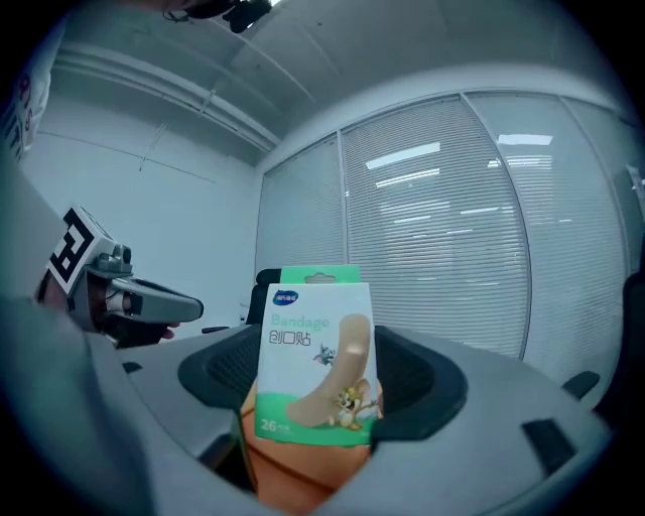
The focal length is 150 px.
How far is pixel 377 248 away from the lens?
0.913 m

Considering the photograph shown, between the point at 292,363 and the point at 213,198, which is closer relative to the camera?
the point at 292,363

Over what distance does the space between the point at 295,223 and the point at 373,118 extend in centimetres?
116.6

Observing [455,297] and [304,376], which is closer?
[304,376]

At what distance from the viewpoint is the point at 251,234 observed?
1743 millimetres

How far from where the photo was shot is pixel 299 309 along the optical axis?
0.289 ft

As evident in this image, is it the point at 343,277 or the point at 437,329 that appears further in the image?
the point at 437,329

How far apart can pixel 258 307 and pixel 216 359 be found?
133.4 centimetres

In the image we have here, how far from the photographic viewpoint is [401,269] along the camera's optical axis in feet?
2.675

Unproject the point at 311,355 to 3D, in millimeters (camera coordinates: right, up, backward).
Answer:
(-5, -54, -72)

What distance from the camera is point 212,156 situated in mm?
1450

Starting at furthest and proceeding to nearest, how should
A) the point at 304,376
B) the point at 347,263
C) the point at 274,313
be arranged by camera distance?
the point at 347,263, the point at 274,313, the point at 304,376

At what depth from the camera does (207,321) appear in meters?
1.337

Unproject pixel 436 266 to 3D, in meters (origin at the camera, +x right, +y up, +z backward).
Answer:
(0.620, -0.065, -0.707)

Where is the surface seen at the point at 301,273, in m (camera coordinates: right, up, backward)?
(-0.015, -0.014, -0.112)

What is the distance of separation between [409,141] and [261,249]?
65.72 inches

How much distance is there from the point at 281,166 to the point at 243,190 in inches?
25.01

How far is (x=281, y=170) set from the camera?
1605mm

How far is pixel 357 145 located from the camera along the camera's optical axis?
1.075m

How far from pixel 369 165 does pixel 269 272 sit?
115.8cm

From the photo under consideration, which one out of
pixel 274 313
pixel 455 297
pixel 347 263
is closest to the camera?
pixel 274 313

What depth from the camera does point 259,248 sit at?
163.9cm

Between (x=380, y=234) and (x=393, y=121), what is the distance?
94.7 cm
